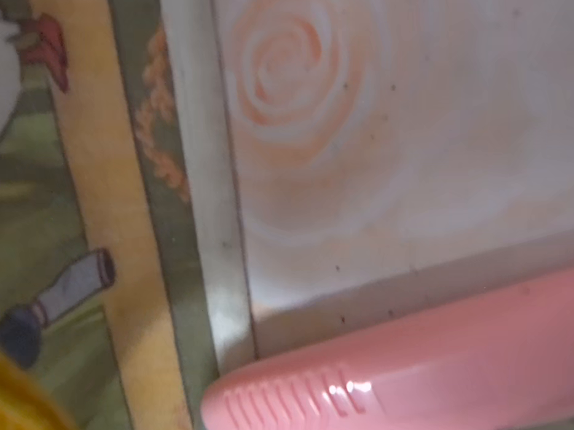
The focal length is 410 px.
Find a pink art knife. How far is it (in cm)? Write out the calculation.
Position in the image: (526, 346)
Edge pixels: (525, 281), (559, 421)
Size in pixels = √((559 - 525)² + (421 - 281)²) = 144 px
True size ≈ 2.8 cm
Depth = focal length · true size / size in pixels = 410 · 2.8 / 144 = 8.0 cm
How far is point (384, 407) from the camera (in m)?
0.097
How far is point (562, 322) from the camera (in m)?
0.080
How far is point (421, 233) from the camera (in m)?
0.096
